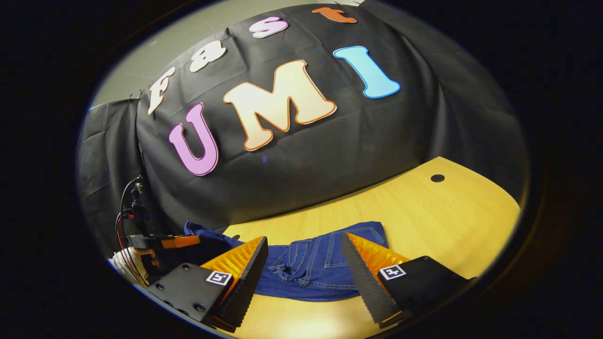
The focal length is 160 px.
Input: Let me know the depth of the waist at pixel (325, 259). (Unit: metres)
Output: 0.272m
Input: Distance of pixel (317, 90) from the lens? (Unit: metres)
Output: 0.455m
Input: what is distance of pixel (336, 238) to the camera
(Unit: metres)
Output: 0.315m
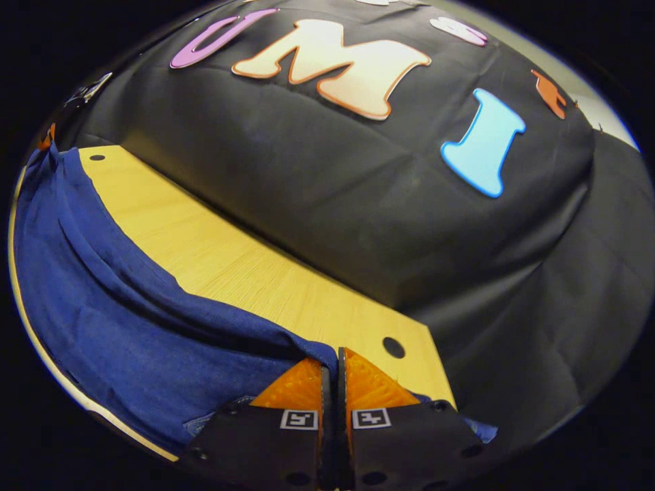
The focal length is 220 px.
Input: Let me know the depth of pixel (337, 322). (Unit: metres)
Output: 0.350m
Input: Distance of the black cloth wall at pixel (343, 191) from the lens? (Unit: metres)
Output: 0.379m
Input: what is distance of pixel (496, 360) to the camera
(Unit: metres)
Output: 0.436m
